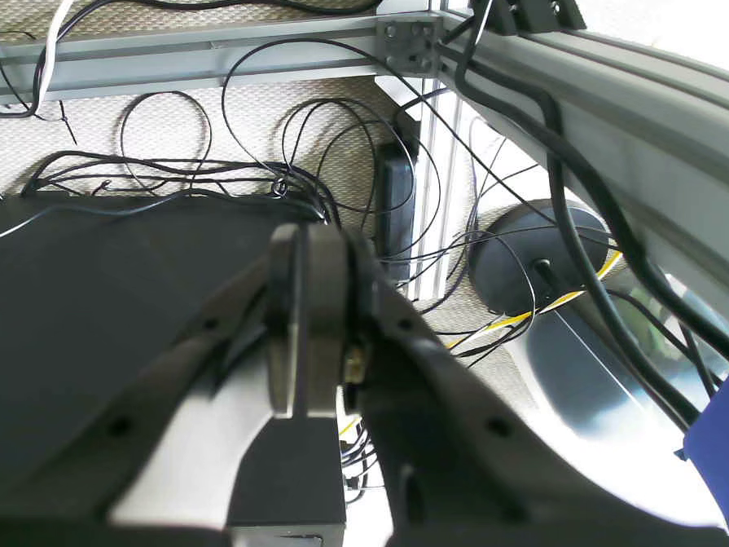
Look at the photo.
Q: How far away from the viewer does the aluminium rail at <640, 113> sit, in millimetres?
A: Estimated at 213 millimetres.
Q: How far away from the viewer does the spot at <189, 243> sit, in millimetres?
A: Estimated at 532 millimetres.
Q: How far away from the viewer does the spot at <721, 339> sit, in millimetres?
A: Estimated at 198 millimetres.
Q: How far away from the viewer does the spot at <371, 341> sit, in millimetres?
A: Estimated at 91 millimetres.
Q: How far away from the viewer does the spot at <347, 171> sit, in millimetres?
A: Estimated at 670 millimetres.
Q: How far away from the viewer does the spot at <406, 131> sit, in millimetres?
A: Estimated at 623 millimetres.
